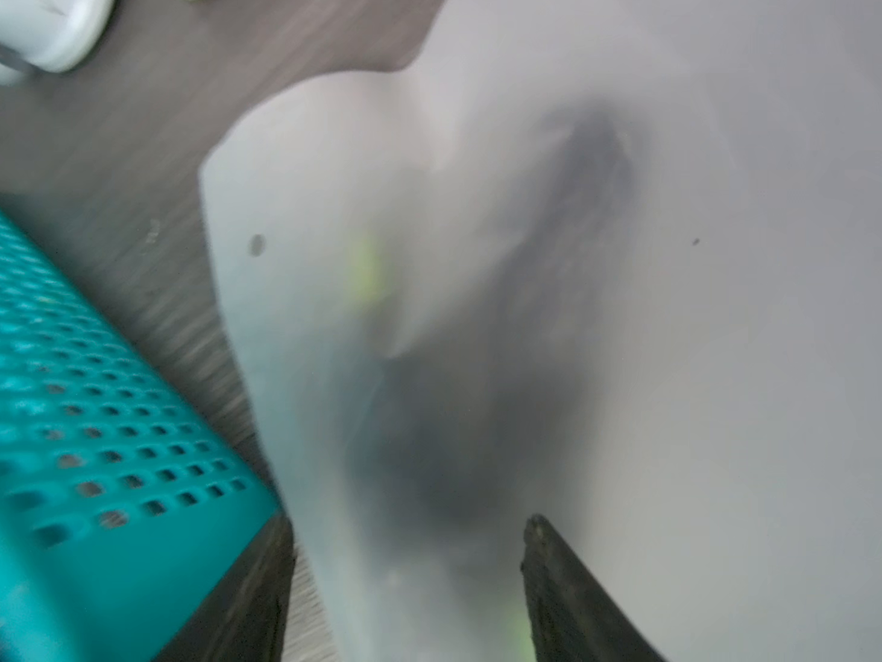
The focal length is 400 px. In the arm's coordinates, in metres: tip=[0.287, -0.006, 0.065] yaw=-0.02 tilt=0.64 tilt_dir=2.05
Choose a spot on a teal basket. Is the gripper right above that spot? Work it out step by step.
Teal basket: pixel (91, 509)
Where the gripper would land: (471, 468)
Offset right in the image: about -0.089 m
Offset up in the image: about -0.002 m
Image right, in the arm's axes = (cos(yaw), sin(yaw)) = (cos(-0.02), sin(-0.02)) = (1.000, -0.020)
Image up, in the arm's axes = (-sin(yaw), cos(yaw)) = (0.020, 1.000)
Move = offset right * image right + offset up * image up = -0.089 * (1.000, -0.020) + (-0.002) * (0.020, 1.000) = (-0.089, 0.000) m
New position = tip + move = (0.287, -0.006) + (-0.089, 0.000) = (0.198, -0.006) m
Distance to move = sqrt((-0.089)^2 + 0.000^2) = 0.089 m
Lined up (within 0.02 m)? 0.089 >= 0.02, so no
